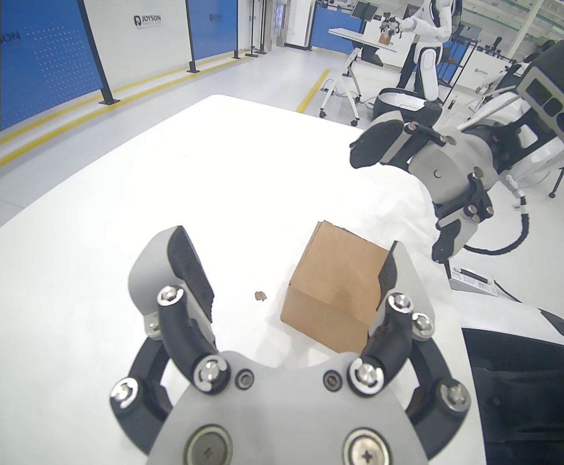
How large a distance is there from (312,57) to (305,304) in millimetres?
5959

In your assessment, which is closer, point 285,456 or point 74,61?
point 285,456

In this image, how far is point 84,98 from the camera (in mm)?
1792

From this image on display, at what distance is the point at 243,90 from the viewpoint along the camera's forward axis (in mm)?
2662

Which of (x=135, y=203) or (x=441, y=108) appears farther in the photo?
(x=441, y=108)

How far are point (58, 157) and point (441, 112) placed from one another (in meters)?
3.378

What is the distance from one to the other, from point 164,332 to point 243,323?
0.503 ft

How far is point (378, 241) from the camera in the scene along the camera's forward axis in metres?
0.321

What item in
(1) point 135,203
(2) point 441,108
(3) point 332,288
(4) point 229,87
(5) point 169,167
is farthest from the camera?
(4) point 229,87

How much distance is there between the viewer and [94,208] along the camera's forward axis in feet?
0.917

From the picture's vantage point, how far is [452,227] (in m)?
0.181

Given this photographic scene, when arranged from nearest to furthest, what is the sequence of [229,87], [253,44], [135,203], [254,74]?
1. [135,203]
2. [229,87]
3. [254,74]
4. [253,44]

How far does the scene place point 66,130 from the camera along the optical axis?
156.6cm

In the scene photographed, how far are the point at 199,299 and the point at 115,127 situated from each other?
90.16 inches

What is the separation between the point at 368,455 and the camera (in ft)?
0.146

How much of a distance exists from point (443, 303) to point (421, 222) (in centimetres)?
15.5

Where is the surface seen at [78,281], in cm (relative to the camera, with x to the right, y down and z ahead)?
(-22.3, 5.2, 21.3)

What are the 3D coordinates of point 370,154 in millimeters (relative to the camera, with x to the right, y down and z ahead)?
(82, -78, 207)

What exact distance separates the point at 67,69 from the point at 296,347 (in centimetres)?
258.3

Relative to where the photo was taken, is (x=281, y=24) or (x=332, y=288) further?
(x=281, y=24)

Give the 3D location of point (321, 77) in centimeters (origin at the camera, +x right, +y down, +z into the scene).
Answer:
(59.6, -273.0, 359.7)

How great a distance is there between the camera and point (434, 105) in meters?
2.128

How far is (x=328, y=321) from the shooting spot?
0.174 meters
